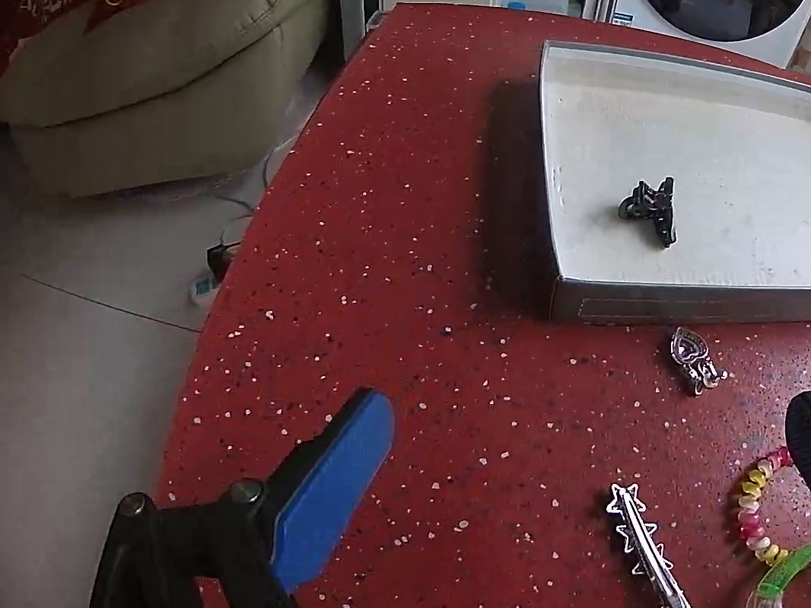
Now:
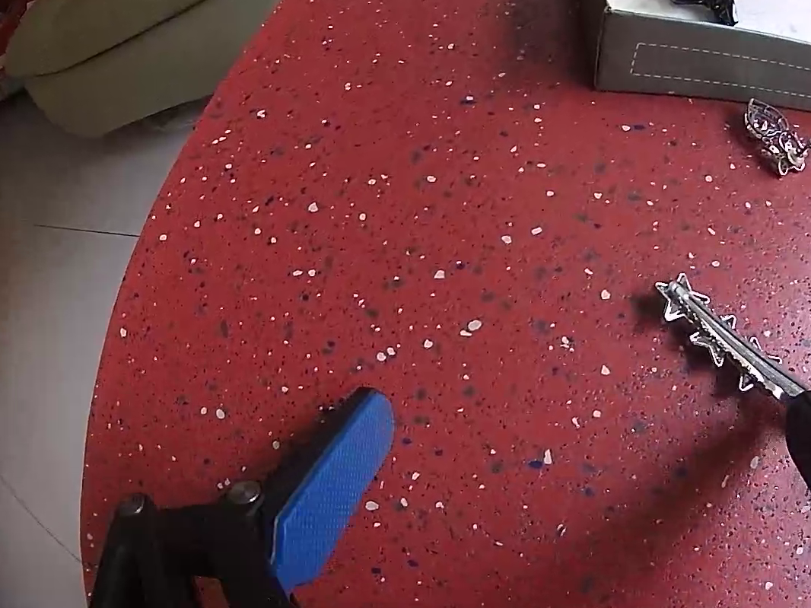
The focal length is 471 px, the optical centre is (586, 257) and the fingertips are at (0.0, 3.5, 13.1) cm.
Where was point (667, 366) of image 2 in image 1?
[599, 551]
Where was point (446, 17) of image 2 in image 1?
[424, 230]
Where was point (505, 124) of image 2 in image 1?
[477, 358]
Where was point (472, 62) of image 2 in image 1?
[447, 289]
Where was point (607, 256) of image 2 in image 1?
[556, 474]
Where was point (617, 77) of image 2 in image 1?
[567, 316]
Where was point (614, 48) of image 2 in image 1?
[565, 299]
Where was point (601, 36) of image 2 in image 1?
[554, 289]
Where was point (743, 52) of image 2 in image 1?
[672, 297]
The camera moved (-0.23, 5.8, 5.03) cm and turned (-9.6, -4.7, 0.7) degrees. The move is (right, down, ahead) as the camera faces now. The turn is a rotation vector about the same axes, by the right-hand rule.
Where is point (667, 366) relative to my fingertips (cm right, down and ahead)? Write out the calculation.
In image 1: (599, 551)
Lens distortion: too large to triangulate
Estimated depth ≈ 12.6 cm
Right of the camera = (x - centre x) · depth / focal length = (667 - 586) · 12.6 / 471 = 2.2 cm
Down from the camera = (y - centre y) · depth / focal length = (366 - 257) · 12.6 / 471 = 2.9 cm
Offset = (right, down, depth) - fingertips = (2.2, 2.9, 12.6) - (0.0, 3.5, 13.1) = (2.2, -0.6, -0.5) cm
Between the fingers? maybe
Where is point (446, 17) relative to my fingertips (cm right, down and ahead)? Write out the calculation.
In image 1: (424, 230)
Lens distortion: too large to triangulate
Estimated depth ≈ 19.3 cm
Right of the camera ≈ -6.5 cm
Down from the camera ≈ -11.3 cm
Offset = (right, down, depth) - fingertips = (-6.5, -11.3, 19.3) - (0.0, 3.5, 13.1) = (-6.5, -14.8, 6.2) cm
Between the fingers? no
